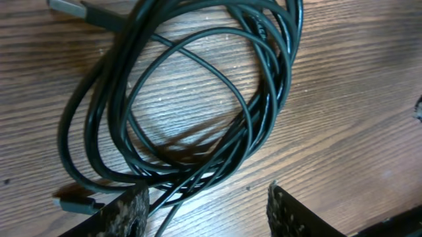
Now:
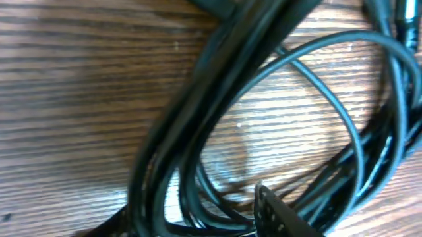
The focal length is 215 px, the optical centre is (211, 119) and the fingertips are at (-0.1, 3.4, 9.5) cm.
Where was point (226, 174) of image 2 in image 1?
[161, 135]
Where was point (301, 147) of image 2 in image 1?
[212, 110]
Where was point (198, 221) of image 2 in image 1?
[143, 171]
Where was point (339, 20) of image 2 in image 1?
[213, 20]
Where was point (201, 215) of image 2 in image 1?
[147, 165]
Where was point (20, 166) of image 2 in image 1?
[9, 144]
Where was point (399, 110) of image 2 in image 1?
[268, 78]
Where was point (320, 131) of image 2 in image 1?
[223, 97]
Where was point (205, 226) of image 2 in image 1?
[150, 173]
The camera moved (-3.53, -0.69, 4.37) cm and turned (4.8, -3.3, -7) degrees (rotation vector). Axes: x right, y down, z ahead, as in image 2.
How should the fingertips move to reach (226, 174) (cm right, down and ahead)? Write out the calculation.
In image 1: (161, 135)
Lens distortion: small
With the camera's turn undone = (161, 135) rotated by (-4.8, 3.3, 7) degrees = (171, 147)
Disparity in x = 171 - 226 = -55 px
Pixels from centre = 171 - 211 = -40 px
Depth = (focal length · move right - pixels from centre · move ahead) / disparity = (215 · (-3.53) - (-40) · 4.37) / (-55) = (-758.95 - (-174.8)) / (-55) = -584.15 / (-55) = 10.6 cm
Right of the camera = (x - centre x) · depth / focal length = (226 - 211) · 10.6 / 215 = 0.7 cm
Down from the camera = (y - centre y) · depth / focal length = (174 - 119) · 10.6 / 215 = 2.7 cm
From the fingertips = (right, down, depth) - fingertips = (0.7, 2.7, 10.6) - (-0.1, 3.4, 9.5) = (0.8, -0.7, 1.1) cm
Between the fingers? maybe
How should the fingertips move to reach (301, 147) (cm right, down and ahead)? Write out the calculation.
In image 1: (212, 110)
Lens distortion: small
With the camera's turn undone = (212, 110) rotated by (-4.8, 3.3, 7) degrees = (224, 129)
Disparity in x = 224 - 301 = -77 px
Pixels from centre = 224 - 211 = 13 px
Depth = (focal length · move right - pixels from centre · move ahead) / disparity = (215 · (-3.53) - 13 · 4.37) / (-77) = (-758.95 - 56.81) / (-77) = -815.76 / (-77) = 10.6 cm
Right of the camera = (x - centre x) · depth / focal length = (301 - 211) · 10.6 / 215 = 4.4 cm
Down from the camera = (y - centre y) · depth / focal length = (147 - 119) · 10.6 / 215 = 1.4 cm
From the fingertips = (right, down, depth) - fingertips = (4.4, 1.4, 10.6) - (-0.1, 3.4, 9.5) = (4.5, -2.0, 1.1) cm
Between the fingers? no
